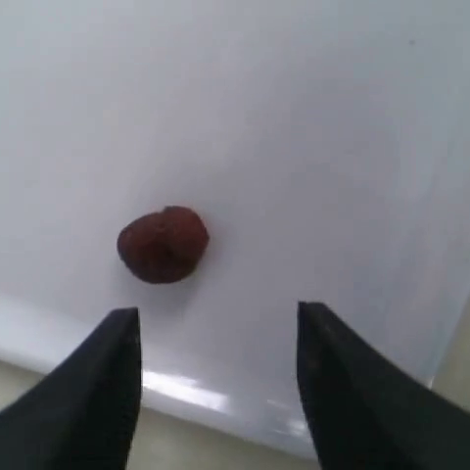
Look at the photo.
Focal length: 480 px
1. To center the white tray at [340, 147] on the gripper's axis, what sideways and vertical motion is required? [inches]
right: 1.5 / up: 1.5
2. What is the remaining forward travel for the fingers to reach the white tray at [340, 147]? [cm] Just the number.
4.6
